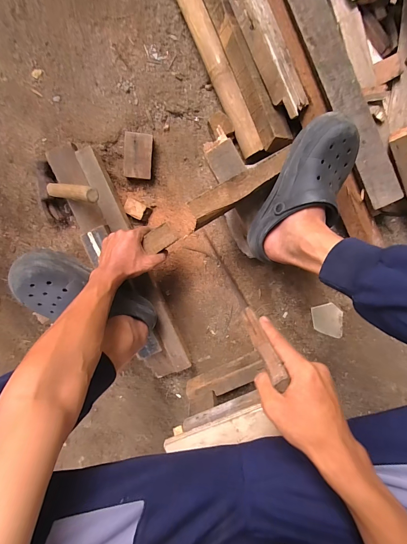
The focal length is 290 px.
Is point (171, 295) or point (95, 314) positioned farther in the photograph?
point (171, 295)

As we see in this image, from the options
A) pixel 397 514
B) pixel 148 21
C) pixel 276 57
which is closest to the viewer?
pixel 397 514

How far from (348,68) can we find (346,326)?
571 mm

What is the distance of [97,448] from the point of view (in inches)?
30.55

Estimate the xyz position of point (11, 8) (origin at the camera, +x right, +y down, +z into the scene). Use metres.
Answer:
(-0.406, -0.554, 0.612)

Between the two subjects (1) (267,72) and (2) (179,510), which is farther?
(1) (267,72)

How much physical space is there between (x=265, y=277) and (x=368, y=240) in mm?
245

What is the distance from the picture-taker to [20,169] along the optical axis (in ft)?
2.173

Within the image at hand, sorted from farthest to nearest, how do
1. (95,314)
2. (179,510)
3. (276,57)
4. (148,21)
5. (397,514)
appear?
1. (148,21)
2. (276,57)
3. (95,314)
4. (179,510)
5. (397,514)

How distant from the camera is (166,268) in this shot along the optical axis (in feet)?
2.327

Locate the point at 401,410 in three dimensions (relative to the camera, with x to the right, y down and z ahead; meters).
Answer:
(0.223, 0.157, 0.328)

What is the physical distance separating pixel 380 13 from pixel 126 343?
0.857 metres

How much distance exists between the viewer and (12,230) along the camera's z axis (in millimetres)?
688

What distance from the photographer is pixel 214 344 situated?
0.744 meters

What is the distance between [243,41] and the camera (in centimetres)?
57.3

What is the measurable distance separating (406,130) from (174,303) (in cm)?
62.2

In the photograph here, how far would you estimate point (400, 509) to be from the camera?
26.2cm

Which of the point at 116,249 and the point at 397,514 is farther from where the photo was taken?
the point at 116,249

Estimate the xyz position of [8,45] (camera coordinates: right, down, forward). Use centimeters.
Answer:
(-41.9, -48.5, 62.3)

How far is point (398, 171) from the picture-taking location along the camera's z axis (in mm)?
608

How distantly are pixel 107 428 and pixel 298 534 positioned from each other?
0.591 meters

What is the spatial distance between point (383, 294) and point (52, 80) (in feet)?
2.531

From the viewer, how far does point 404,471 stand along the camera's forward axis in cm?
29.9
